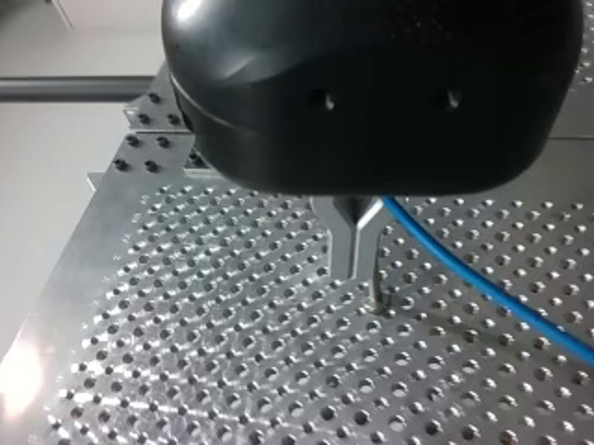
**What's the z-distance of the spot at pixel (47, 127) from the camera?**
About 180.4 cm from the camera.

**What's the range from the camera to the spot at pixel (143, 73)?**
It's roughly 181.0 cm from the lens.

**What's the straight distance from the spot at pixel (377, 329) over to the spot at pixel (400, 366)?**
It's about 3.1 cm.

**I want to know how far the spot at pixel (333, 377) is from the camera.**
I'd estimate 34.9 cm.

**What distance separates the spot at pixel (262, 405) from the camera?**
About 34.8 cm.

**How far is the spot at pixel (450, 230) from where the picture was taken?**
It's roughly 40.1 cm from the lens.

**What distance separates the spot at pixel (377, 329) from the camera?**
I'd estimate 36.6 cm.

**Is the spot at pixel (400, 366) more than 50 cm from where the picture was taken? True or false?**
False

